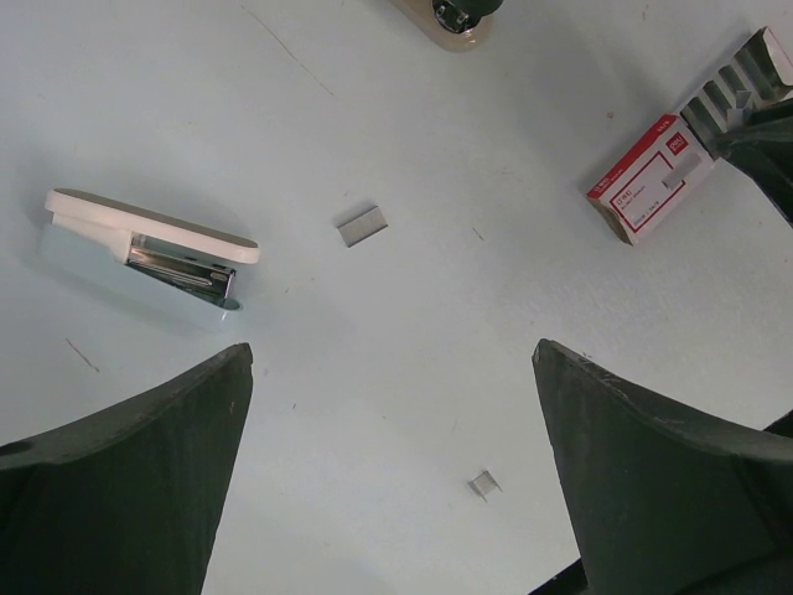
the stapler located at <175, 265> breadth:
1.8 inches
